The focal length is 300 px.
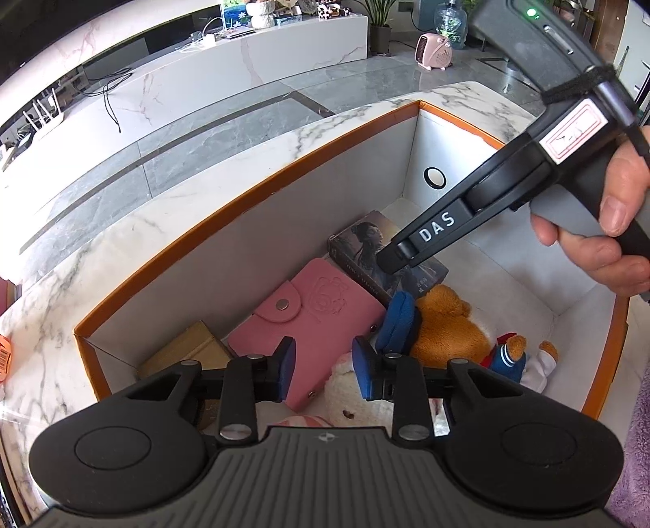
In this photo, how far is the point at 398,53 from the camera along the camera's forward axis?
1.61m

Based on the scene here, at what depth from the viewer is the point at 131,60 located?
3.385 ft

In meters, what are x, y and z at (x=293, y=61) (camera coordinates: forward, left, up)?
(1.324, 0.173, 1.113)

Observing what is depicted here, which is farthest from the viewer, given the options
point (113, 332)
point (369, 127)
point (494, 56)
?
point (494, 56)

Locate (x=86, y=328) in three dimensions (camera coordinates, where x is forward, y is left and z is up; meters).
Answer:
(0.119, 0.124, -0.030)

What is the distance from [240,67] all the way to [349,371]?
1.53 metres

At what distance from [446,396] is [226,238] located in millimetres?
136

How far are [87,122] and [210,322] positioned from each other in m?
1.40

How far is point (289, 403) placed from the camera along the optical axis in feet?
0.62

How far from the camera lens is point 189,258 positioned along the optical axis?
152 mm

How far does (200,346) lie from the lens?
0.556 ft

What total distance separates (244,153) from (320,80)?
4.236 ft

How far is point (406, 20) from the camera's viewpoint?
1.67 metres

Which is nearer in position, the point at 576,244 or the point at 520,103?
the point at 576,244

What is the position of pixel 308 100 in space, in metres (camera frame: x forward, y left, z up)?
(1.221, 0.078, 0.775)

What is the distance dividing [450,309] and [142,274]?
0.552ft

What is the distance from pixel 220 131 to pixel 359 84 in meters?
0.73

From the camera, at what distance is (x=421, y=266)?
234 mm

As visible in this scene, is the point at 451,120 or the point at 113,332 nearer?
the point at 113,332

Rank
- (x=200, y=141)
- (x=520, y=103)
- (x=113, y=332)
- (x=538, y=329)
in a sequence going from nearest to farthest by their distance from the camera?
(x=113, y=332), (x=538, y=329), (x=200, y=141), (x=520, y=103)

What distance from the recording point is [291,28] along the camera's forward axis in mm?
1162

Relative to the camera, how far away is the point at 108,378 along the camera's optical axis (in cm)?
12.0

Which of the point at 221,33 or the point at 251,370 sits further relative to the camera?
the point at 221,33
